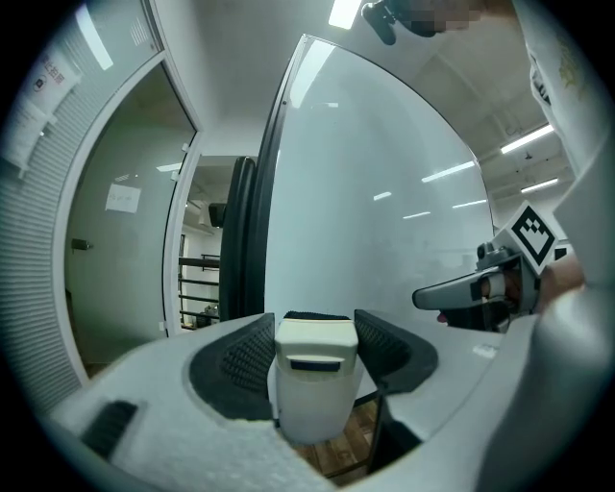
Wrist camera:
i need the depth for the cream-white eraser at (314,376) approx. 71 millimetres
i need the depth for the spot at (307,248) approx. 154 millimetres
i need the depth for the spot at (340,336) approx. 76 millimetres
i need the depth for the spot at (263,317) approx. 83 millimetres
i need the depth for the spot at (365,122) approx. 199 millimetres
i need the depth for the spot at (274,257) approx. 142 millimetres
